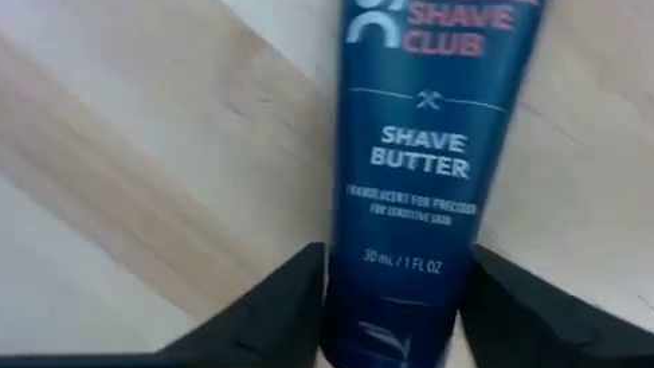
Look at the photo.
pixel x=316, y=145 vs pixel x=369, y=77 nearer camera ... pixel x=369, y=77
pixel x=138, y=242 vs the dark navy tube seen at x=419, y=126 nearer camera ... the dark navy tube seen at x=419, y=126
pixel x=282, y=183 vs pixel x=394, y=186 nearer camera ... pixel x=394, y=186
pixel x=533, y=365 vs pixel x=282, y=122 nearer camera ... pixel x=533, y=365
spatial distance pixel x=533, y=365 to the dark navy tube seen at x=419, y=126 ... 4.4 centimetres
d(pixel x=369, y=77, pixel x=394, y=186) ... 2.0 centimetres
